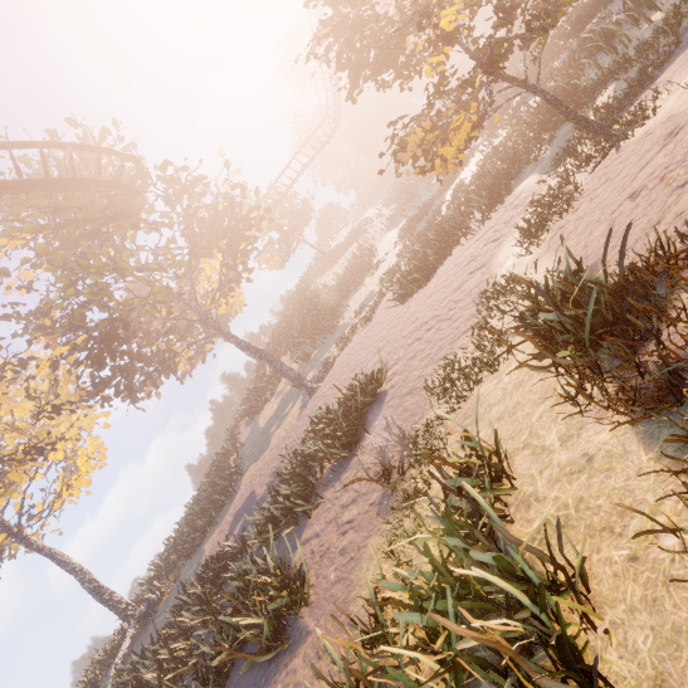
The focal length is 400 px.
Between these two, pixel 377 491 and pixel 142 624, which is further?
pixel 142 624

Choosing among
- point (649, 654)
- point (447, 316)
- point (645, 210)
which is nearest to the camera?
point (649, 654)

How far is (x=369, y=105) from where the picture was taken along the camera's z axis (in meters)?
57.9

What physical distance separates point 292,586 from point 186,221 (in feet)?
59.7

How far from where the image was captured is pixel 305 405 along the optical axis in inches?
882

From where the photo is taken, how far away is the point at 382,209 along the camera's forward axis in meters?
42.6

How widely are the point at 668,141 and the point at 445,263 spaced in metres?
8.66

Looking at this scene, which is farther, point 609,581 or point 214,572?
point 214,572

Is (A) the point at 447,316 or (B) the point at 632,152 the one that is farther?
(A) the point at 447,316

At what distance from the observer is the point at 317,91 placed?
6921 cm

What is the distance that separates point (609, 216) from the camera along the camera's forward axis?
7.59m

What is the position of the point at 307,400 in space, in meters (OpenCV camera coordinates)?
(-1.96, 3.14, 22.19)

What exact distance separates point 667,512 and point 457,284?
418 inches

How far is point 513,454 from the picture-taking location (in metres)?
5.75

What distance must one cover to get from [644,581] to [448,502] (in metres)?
2.30

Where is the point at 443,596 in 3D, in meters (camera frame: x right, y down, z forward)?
(1.12, 2.84, 4.44)

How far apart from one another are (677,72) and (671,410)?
942 cm

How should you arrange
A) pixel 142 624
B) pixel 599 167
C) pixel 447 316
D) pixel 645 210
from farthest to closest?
pixel 142 624, pixel 447 316, pixel 599 167, pixel 645 210

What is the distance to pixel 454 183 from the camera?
2564 centimetres

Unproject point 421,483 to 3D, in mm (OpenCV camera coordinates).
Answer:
(1457, 2586, 7364)

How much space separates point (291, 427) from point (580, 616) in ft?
63.8

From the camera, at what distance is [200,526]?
73.3ft

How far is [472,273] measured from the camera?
12.9 metres
